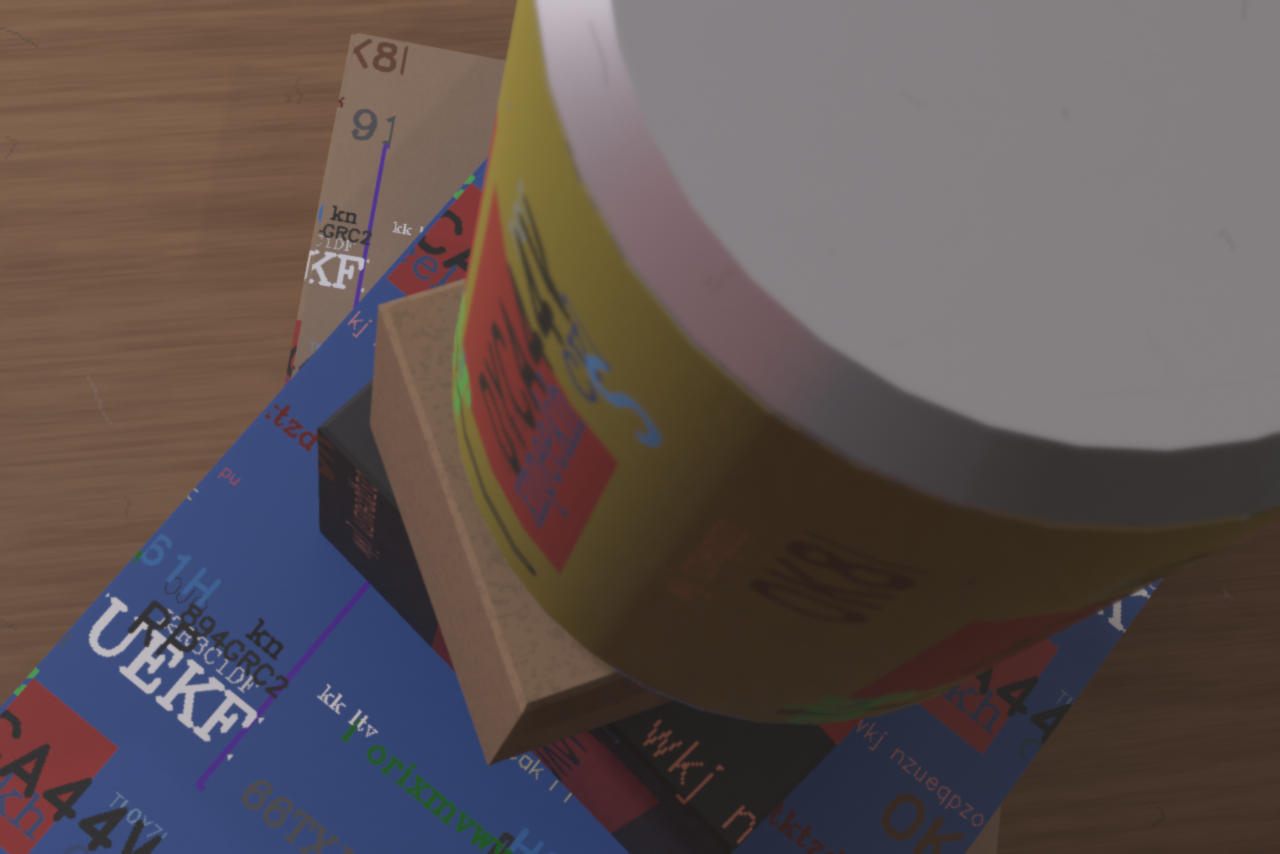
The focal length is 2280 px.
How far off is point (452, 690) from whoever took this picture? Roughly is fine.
366 millimeters
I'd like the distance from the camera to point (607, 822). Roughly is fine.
357 millimeters
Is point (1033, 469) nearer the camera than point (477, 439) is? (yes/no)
yes
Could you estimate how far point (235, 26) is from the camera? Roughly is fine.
440 millimeters
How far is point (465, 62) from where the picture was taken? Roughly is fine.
418 millimeters
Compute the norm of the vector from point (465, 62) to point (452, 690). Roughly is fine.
121 millimeters
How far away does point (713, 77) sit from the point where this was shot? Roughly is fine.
143 millimeters
